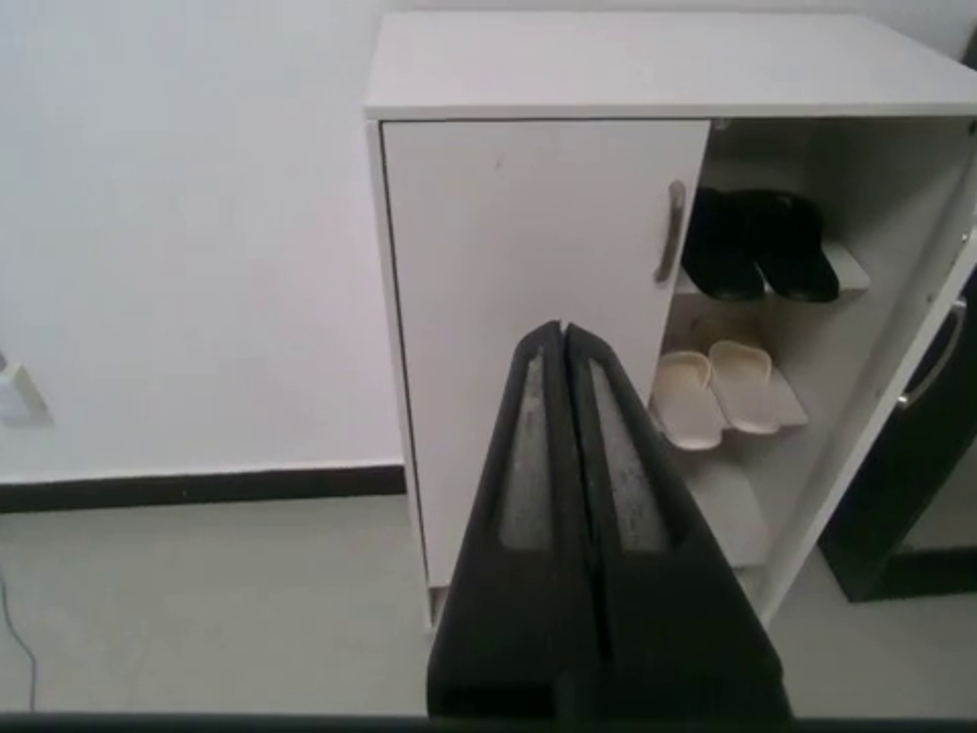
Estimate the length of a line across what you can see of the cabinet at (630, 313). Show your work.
True size ≈ 51.4 cm
Edges: (389, 309), (941, 319)
Apparent size = √((941 − 389)² + (319 − 309)²) = 552 px
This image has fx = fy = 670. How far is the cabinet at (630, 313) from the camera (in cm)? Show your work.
Depth = focal length × true size ÷ apparent size = 670 × 51.4 ÷ 552 = 62.4 cm
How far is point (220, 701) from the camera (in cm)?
97.6
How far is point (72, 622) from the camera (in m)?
1.047
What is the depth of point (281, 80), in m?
0.754
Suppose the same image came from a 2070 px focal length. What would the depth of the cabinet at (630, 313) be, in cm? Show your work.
Depth = focal length × true size ÷ apparent size = 2070 × 51.4 ÷ 552 = 192.8 cm
